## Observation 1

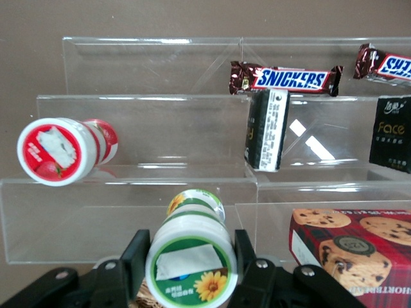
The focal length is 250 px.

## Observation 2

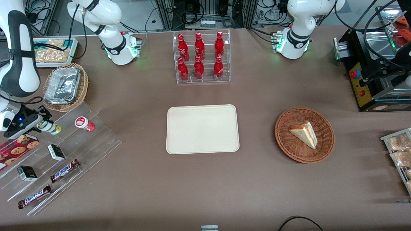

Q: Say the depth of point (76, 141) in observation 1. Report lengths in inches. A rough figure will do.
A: 8
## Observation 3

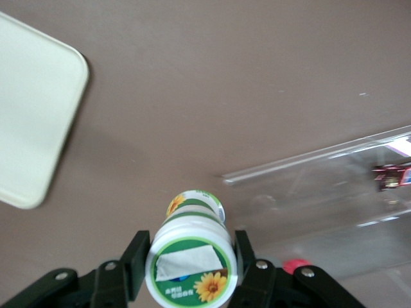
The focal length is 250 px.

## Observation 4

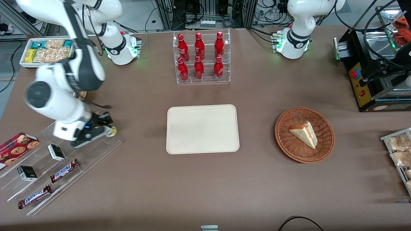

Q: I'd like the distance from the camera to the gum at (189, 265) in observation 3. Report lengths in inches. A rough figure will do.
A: 5
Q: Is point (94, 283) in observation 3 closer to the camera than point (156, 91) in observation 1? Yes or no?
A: Yes
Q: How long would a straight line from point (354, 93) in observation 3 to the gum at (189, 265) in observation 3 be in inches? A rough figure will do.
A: 14
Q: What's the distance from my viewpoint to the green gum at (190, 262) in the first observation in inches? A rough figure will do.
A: 5
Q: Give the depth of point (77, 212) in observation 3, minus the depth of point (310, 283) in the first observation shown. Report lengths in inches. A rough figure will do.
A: 12
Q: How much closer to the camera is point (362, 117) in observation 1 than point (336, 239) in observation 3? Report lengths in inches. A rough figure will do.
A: 3
